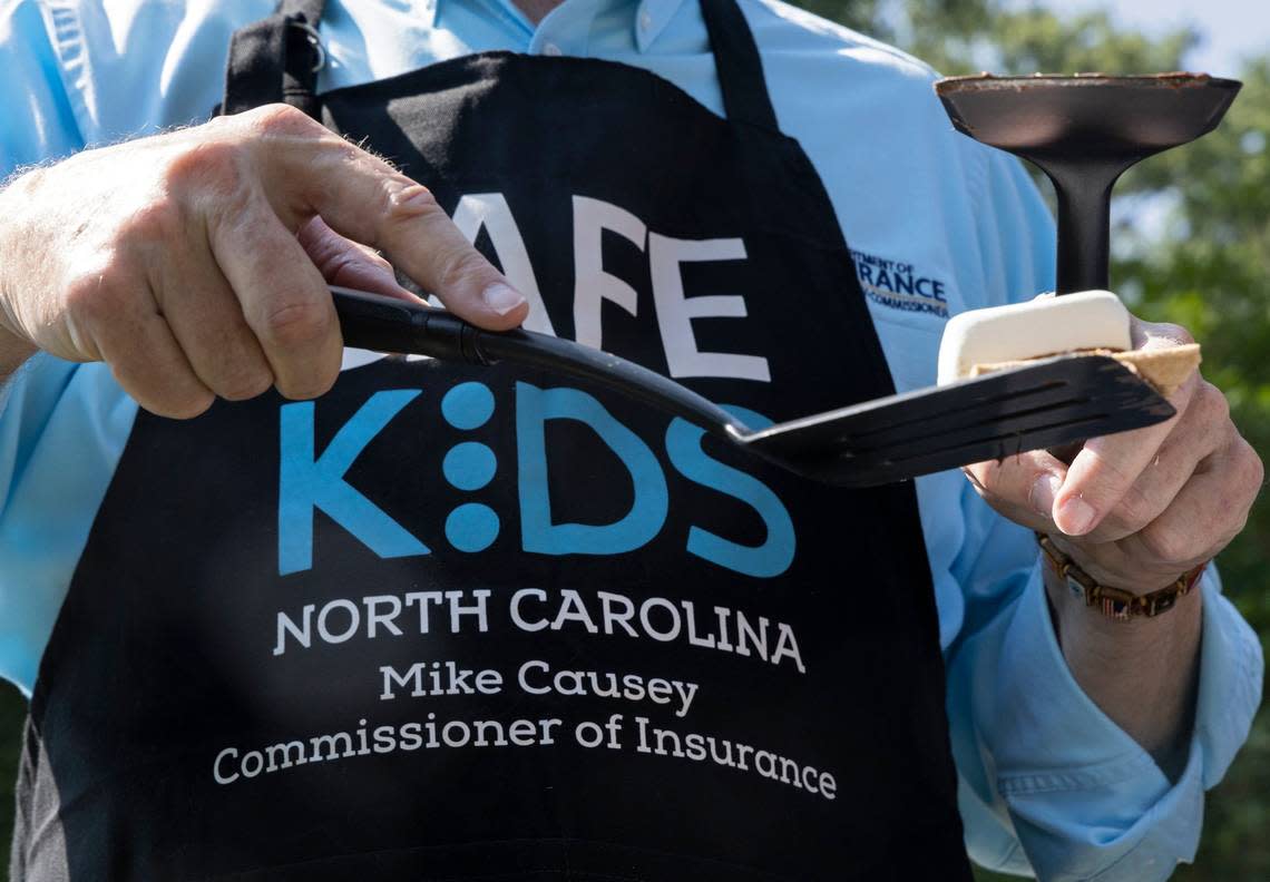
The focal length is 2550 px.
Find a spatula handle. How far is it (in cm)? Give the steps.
Location: (517, 351)
Edge pixels: (334, 301), (745, 427)
Size in the image = sqrt((745 - 334)^2 + (427 - 301)^2) = 430 px
Actual size: about 12.8 cm
Distance = focal length * actual size / size in the image = 2550 * 12.8 / 430 = 75.9 cm
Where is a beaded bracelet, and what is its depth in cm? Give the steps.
Location: (1116, 596)
Edge pixels: (1051, 567), (1176, 603)
Size in the image = sqrt((1176 - 1051)^2 + (603 - 567)^2) = 130 px
Actual size: about 4.7 cm
Distance = focal length * actual size / size in the image = 2550 * 4.7 / 130 = 92.2 cm
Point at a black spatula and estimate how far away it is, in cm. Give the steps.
Location: (827, 434)
Edge pixels: (344, 339), (1170, 415)
Size in the image = sqrt((1170 - 344)^2 + (415 - 339)^2) = 829 px
Actual size: about 24.0 cm
Distance = focal length * actual size / size in the image = 2550 * 24.0 / 829 = 73.8 cm
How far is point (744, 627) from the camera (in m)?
0.90
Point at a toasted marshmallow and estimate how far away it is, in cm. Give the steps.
Location: (1033, 331)
Edge pixels: (941, 349), (1126, 314)
Size in the image = sqrt((1126 - 941)^2 + (349 - 314)^2) = 188 px
Actual size: about 5.6 cm
Distance = focal length * actual size / size in the image = 2550 * 5.6 / 188 = 76.0 cm
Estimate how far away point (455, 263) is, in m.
0.75
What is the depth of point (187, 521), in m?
0.88
